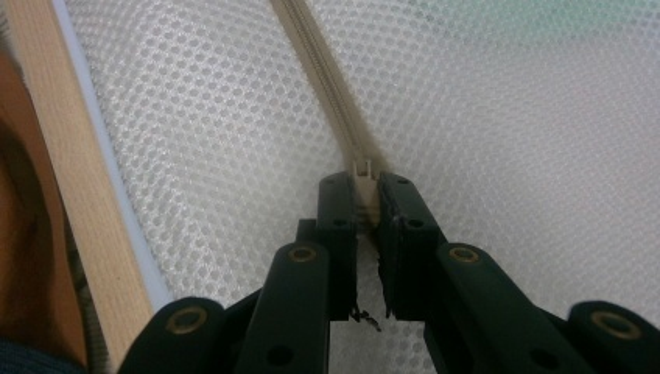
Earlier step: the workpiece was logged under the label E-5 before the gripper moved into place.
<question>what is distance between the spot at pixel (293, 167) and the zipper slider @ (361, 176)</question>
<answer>0.035 m</answer>
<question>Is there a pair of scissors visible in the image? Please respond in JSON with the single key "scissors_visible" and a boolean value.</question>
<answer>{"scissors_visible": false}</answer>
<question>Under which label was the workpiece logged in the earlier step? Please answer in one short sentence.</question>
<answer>The workpiece was logged under the label E-5.</answer>
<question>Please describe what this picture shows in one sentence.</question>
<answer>A black robotic gripper holds the slider of a beige zipper that lies on white mesh fabric, with a strip of light wood at the left.</answer>
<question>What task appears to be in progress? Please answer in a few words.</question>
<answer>Operating a zipper</answer>
